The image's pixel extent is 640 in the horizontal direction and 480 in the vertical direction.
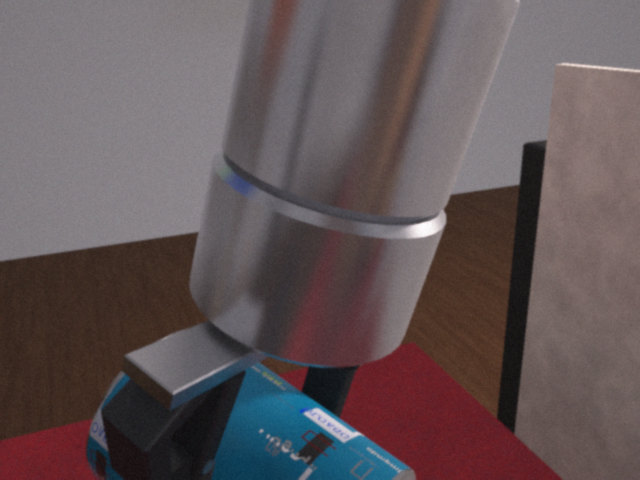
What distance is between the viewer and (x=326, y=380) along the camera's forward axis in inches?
9.91

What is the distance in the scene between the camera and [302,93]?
14.4 centimetres

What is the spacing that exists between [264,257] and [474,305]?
9.407 ft

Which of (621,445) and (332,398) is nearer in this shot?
(332,398)

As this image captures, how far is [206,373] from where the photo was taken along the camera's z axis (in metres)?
0.16

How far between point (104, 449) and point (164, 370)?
0.09m

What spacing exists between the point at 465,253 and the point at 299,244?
347.5 cm

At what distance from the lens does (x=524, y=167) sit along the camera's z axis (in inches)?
43.41

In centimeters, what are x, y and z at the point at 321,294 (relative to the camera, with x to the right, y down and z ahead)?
(0.0, 1.4, 16.1)

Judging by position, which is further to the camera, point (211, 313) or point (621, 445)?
point (621, 445)

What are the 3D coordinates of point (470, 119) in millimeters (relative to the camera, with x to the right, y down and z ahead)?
(39, -31, 158)

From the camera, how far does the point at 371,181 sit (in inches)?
5.91

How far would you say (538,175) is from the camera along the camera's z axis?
3.516 ft

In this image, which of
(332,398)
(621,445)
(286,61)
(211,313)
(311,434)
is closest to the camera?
(286,61)

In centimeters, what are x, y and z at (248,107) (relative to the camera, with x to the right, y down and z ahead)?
(-1.8, -3.4, 15.6)

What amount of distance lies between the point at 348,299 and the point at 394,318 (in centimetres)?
2.0

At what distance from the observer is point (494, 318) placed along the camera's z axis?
278.3 cm

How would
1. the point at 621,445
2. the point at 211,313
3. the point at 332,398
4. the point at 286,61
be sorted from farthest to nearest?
the point at 621,445 → the point at 332,398 → the point at 211,313 → the point at 286,61

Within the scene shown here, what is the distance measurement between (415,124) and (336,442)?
118 mm

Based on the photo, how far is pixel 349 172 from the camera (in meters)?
0.15

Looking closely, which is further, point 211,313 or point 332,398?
point 332,398

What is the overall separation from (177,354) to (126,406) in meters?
0.02

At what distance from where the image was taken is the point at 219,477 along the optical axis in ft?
0.66
